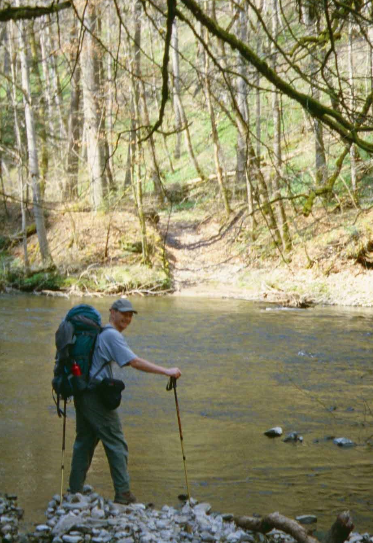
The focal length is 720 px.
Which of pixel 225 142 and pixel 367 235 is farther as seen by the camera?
pixel 225 142

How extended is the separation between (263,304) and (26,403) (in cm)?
1054

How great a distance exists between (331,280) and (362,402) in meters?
10.6

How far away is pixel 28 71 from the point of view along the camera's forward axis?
2155 centimetres

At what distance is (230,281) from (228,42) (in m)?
19.3

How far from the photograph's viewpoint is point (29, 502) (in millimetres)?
6451

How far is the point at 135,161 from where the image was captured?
281 inches

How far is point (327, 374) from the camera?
1223 cm

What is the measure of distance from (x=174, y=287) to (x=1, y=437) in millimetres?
14276

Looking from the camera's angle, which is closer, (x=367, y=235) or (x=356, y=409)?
(x=356, y=409)

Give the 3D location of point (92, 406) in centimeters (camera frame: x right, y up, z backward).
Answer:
(-84, -121, -643)

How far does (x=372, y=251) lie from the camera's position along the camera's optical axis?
19731 millimetres

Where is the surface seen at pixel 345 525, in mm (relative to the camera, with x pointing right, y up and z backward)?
(1041, -1660, -4757)

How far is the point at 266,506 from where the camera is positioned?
6.55 metres

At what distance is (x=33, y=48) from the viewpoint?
989 inches

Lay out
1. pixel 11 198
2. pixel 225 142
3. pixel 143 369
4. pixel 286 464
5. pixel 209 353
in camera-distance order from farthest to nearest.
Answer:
pixel 225 142, pixel 209 353, pixel 286 464, pixel 143 369, pixel 11 198

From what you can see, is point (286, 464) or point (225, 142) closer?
point (286, 464)

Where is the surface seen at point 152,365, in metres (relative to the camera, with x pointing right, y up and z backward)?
(-0.30, -0.82, -6.28)

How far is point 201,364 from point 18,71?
17.4m

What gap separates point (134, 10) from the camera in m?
18.5

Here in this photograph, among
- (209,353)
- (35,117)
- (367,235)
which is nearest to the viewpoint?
(209,353)

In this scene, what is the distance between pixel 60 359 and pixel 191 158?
30.1 metres

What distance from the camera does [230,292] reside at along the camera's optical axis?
21.8 metres
